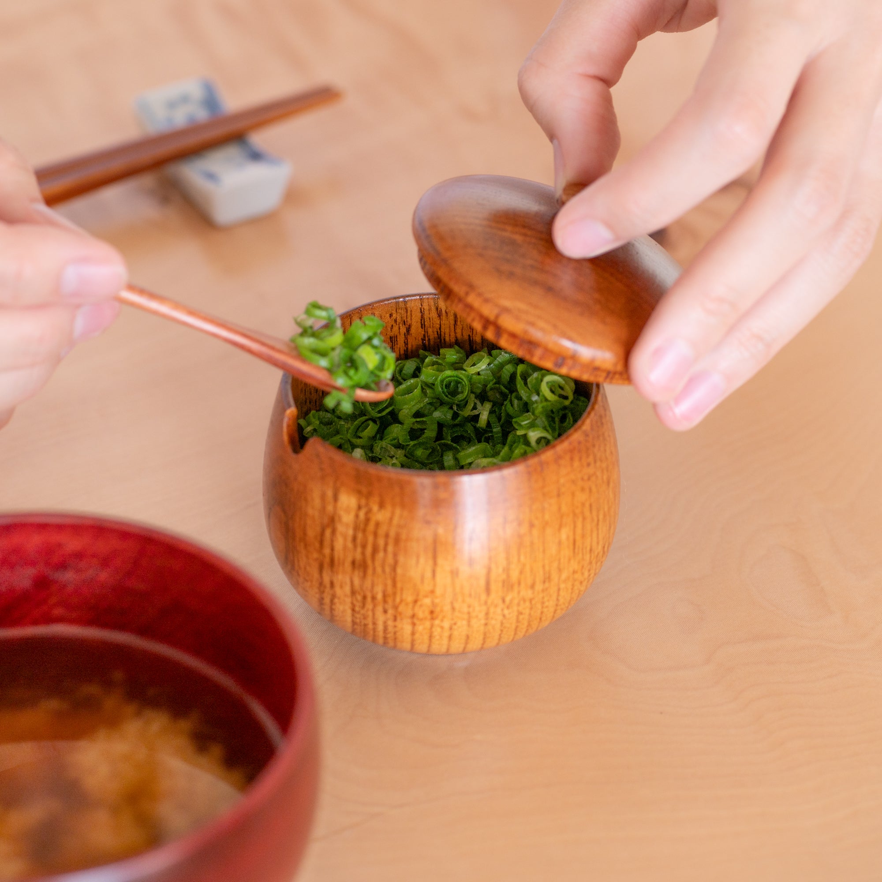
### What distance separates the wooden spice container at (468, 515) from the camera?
12.2 in.

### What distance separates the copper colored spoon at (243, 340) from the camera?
12.4 in.

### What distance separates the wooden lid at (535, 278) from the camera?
12.3 in.

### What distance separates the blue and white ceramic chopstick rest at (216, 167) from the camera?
19.8 in.

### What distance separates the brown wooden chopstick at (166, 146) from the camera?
19.8 in.

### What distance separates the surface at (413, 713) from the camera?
13.1 in.

